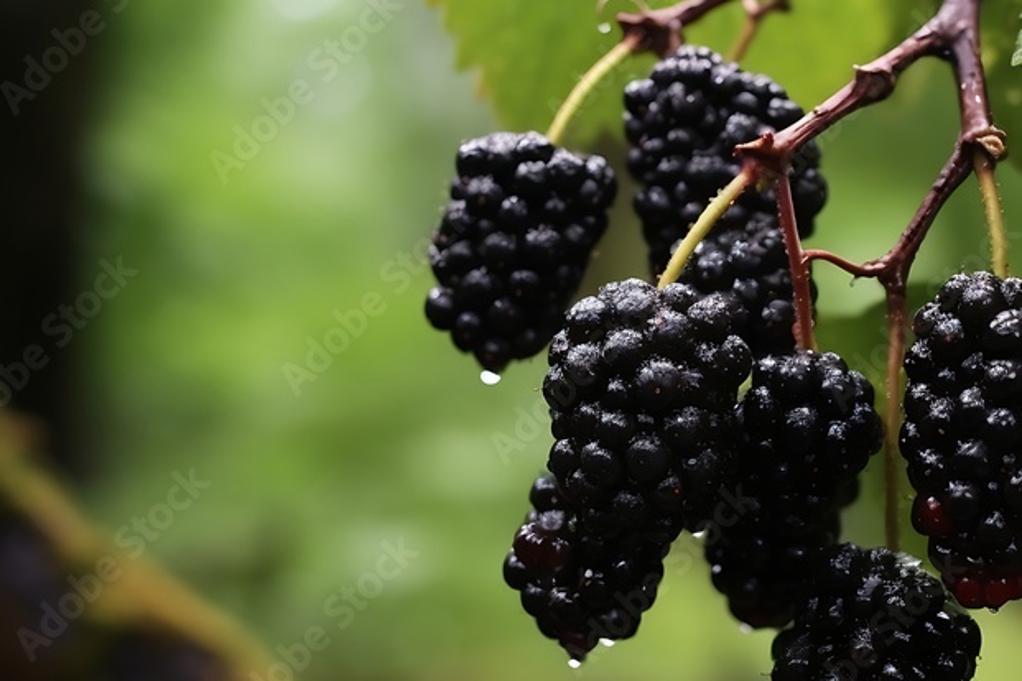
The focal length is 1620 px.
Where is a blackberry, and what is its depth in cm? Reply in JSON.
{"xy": [994, 426], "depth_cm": 13.8}
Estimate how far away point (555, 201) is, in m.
0.176
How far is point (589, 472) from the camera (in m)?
0.140
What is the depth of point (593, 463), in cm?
14.0
